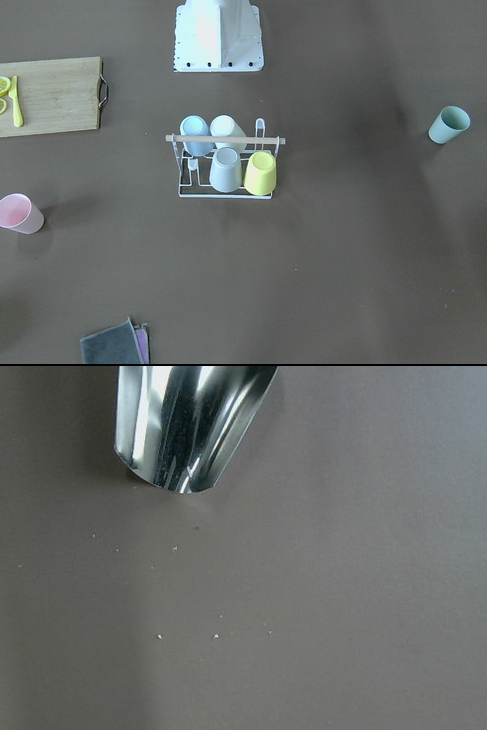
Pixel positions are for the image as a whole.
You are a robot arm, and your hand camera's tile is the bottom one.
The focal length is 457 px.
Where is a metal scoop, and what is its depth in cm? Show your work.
Pixel: (195, 396)
Endpoints: (117, 396), (261, 401)
Size in the image = sqrt((261 - 117)^2 + (401 - 396)^2) = 144 px
Real size: about 8.8 cm
Distance from the camera = focal length * real size / size in the image = 457 * 8.8 / 144 = 27.9 cm
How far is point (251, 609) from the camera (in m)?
0.32
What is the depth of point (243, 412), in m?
0.29
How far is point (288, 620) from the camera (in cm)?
32.3
